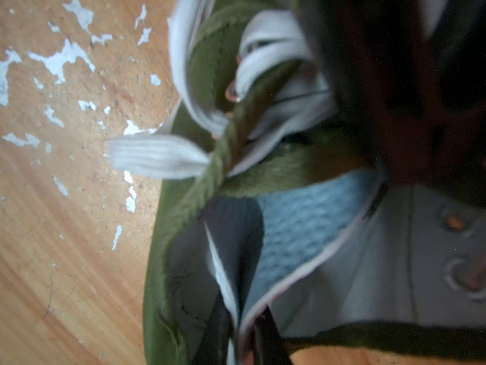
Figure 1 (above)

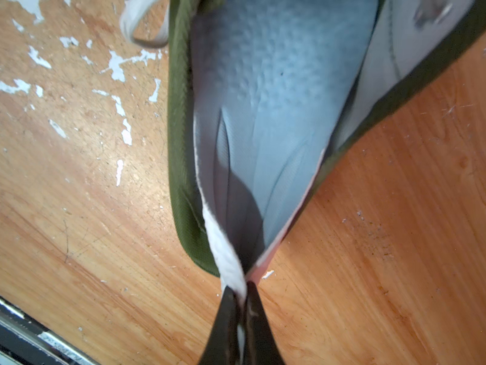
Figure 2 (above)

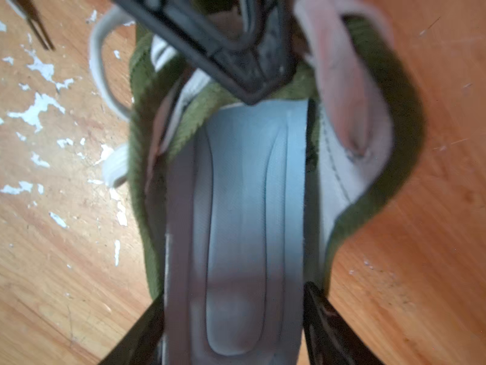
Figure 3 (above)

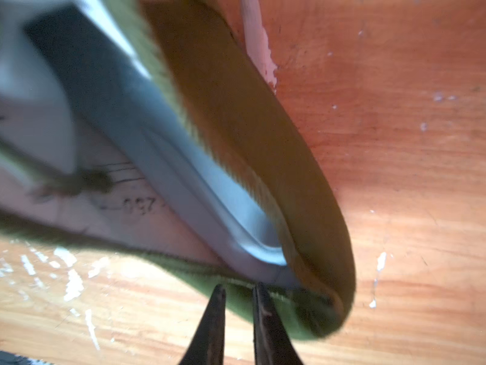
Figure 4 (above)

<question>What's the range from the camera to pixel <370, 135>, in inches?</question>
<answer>~4.6 in.</answer>
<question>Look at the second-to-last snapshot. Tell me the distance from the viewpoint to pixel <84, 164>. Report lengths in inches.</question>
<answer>~5.6 in.</answer>
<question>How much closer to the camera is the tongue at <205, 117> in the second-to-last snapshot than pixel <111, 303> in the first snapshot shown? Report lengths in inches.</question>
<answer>3.7 in.</answer>
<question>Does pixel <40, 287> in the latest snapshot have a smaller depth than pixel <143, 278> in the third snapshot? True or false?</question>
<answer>False.</answer>
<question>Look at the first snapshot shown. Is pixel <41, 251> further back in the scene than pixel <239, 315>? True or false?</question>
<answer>True.</answer>
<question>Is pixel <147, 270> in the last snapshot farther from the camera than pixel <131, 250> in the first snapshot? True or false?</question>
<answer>True.</answer>
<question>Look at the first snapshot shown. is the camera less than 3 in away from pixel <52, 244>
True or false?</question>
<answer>False.</answer>
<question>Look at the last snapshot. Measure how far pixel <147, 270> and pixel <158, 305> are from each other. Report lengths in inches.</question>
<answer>~1.4 in.</answer>
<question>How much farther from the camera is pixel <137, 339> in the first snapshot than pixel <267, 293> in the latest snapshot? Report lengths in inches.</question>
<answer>3.0 in.</answer>
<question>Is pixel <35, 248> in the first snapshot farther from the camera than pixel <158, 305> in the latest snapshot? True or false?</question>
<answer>False.</answer>
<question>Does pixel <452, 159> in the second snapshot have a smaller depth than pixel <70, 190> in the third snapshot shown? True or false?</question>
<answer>False.</answer>
